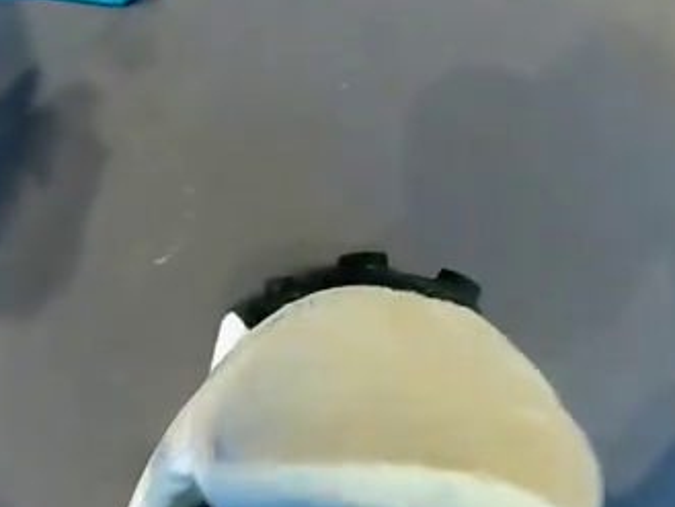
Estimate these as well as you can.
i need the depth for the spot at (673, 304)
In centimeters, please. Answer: 15.8 cm
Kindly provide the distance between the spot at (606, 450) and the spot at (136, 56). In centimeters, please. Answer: 26.6 cm
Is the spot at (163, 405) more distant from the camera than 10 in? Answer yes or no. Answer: no
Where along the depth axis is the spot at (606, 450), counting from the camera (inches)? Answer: 5.6 in
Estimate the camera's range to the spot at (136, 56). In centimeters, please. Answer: 16.6 cm
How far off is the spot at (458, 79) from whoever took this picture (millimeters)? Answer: 171 mm
